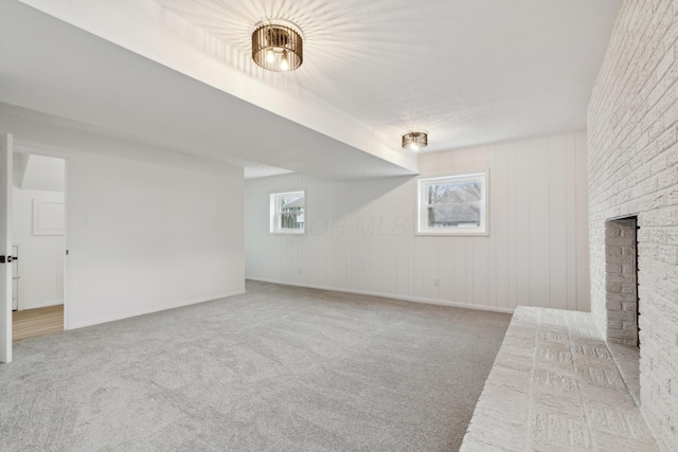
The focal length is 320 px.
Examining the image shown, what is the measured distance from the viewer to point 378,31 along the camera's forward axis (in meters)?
2.05

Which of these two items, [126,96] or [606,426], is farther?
[126,96]

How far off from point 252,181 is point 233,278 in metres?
2.81

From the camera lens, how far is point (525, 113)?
352 centimetres

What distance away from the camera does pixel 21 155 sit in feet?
14.6

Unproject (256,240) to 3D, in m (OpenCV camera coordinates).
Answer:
(-1.95, 0.35, 7.69)

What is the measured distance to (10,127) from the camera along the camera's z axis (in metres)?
3.48

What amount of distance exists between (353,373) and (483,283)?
9.78 feet

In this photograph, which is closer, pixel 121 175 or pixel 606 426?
pixel 606 426

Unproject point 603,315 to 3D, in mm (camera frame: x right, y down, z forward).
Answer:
(2135, 727, 2611)

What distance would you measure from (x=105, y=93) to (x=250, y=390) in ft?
7.79

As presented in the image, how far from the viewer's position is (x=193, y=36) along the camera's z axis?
2.00 m

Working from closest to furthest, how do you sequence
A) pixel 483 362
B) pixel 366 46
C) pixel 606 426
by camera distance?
pixel 606 426, pixel 366 46, pixel 483 362

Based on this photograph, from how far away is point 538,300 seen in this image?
441cm

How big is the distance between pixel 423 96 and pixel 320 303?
3475mm

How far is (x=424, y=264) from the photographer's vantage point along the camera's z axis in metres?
5.33

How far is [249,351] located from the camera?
10.2 ft

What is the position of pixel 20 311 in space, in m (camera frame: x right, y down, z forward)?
(-4.55, 1.23, 4.62)

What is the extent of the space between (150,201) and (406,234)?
158 inches

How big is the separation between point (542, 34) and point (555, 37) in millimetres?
112

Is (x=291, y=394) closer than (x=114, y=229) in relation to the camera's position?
Yes

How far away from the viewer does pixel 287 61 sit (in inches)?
80.7

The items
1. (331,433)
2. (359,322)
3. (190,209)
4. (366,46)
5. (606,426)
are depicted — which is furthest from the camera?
(190,209)
